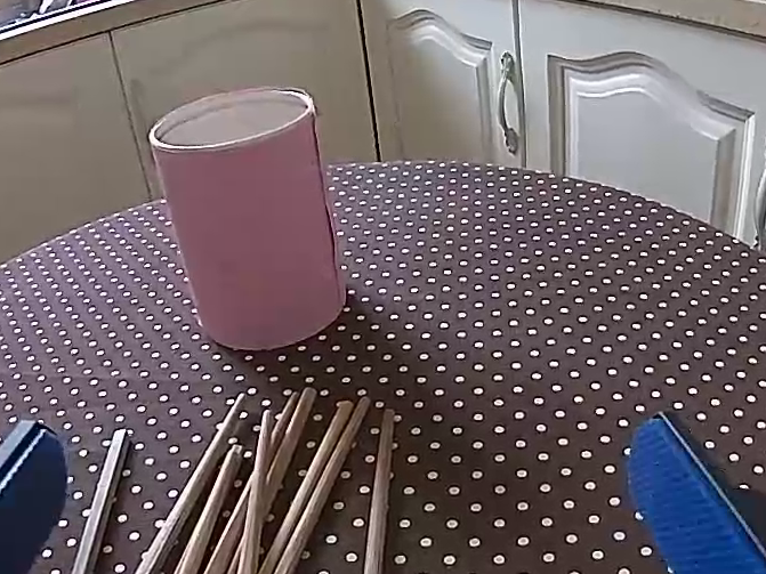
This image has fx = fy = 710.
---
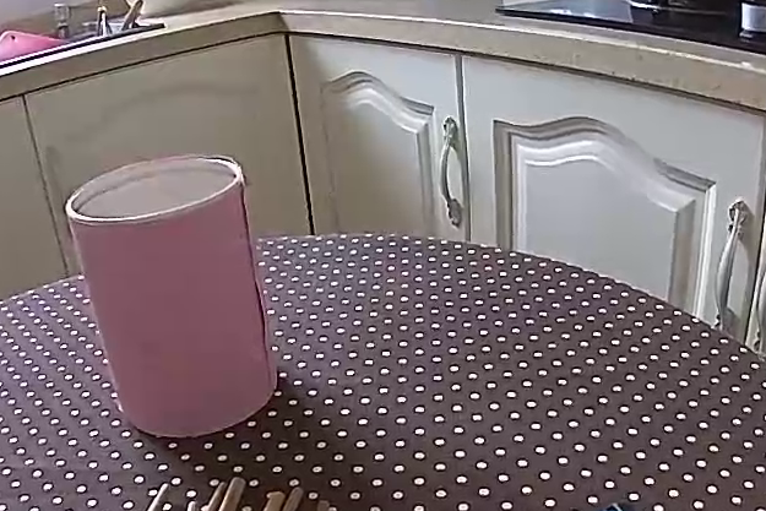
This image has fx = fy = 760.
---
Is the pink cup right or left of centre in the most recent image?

Left.

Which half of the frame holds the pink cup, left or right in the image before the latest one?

Left.

